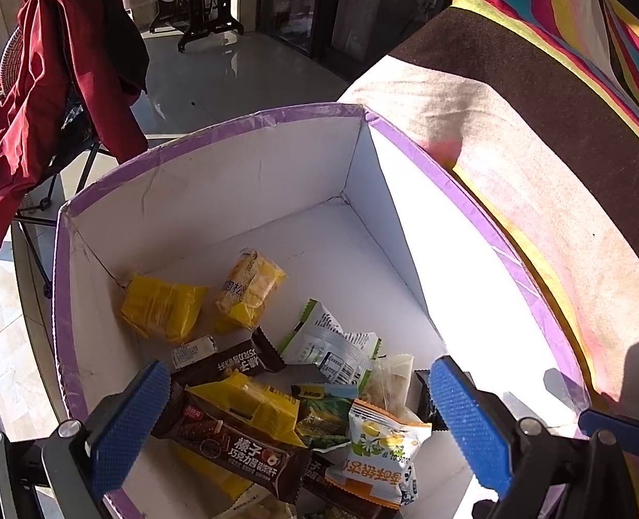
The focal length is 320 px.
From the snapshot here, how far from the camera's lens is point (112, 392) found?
0.15 m

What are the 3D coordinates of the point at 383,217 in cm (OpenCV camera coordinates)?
(5.9, -3.9, 28.8)

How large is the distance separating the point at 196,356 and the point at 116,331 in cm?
6.4

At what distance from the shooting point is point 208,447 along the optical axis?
0.508 feet

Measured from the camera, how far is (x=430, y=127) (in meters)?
0.20

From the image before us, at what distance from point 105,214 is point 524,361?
0.32 meters

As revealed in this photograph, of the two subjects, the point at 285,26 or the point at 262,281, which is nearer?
the point at 262,281

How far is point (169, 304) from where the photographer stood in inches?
8.46

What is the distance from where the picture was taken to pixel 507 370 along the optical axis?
20.8cm

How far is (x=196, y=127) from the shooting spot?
3.365 ft

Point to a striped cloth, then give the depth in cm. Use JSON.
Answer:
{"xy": [560, 150], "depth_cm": 12.0}

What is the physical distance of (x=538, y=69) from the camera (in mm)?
105

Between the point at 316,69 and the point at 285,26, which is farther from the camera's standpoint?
the point at 285,26

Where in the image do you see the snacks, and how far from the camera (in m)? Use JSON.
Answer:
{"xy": [292, 412], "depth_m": 0.189}

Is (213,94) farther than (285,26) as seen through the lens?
No

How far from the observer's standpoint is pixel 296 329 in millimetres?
253

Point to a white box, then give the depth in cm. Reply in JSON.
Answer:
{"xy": [219, 190], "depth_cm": 24.1}

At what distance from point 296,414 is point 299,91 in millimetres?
1317

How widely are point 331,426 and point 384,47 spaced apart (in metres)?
1.45

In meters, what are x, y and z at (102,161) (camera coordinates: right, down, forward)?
(-0.737, -0.348, 0.870)
